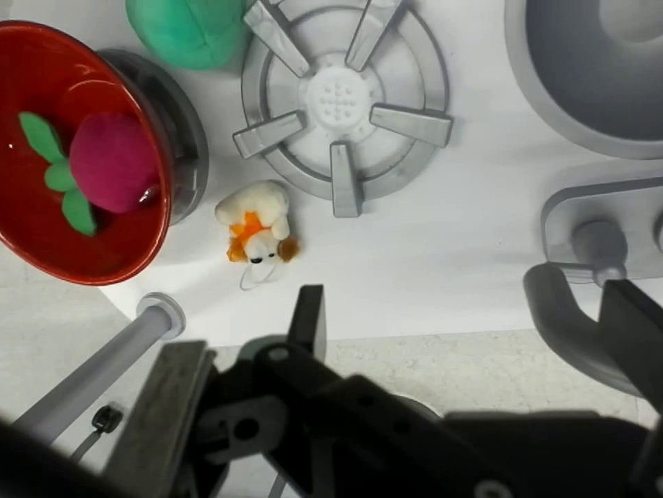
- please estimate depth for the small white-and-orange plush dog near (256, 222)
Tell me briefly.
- The small white-and-orange plush dog near (256, 222) sits about 34.4 centimetres away.
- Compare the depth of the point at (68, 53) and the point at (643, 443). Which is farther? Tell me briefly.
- The point at (68, 53), it's more distant.
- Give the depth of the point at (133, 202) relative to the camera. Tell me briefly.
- The camera is 33.8 centimetres from the point at (133, 202).
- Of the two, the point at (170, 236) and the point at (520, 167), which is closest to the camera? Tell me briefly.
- The point at (520, 167) sits closer.
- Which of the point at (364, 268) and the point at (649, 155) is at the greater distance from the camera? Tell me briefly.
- The more distant is the point at (364, 268).
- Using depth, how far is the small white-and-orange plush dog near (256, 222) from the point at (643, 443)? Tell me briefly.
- I get 28.6 centimetres.
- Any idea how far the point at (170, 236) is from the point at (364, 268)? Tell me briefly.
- roughly 15.6 centimetres
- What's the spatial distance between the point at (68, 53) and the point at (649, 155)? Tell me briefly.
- Close to 34.1 centimetres.
